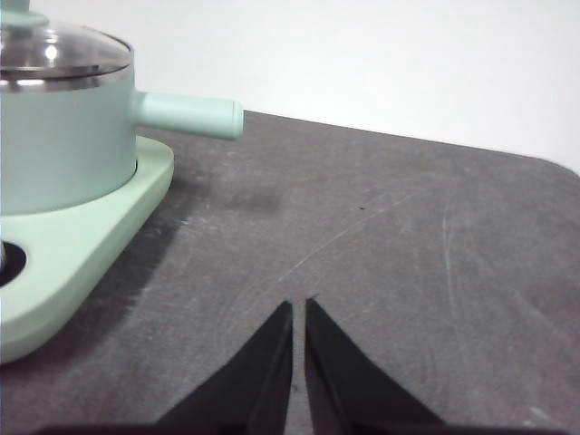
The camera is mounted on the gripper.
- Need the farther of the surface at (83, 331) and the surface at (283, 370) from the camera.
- the surface at (83, 331)
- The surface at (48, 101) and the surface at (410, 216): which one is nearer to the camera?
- the surface at (48, 101)
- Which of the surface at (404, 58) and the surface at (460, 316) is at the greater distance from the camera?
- the surface at (404, 58)
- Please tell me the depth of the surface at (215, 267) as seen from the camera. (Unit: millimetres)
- 337mm
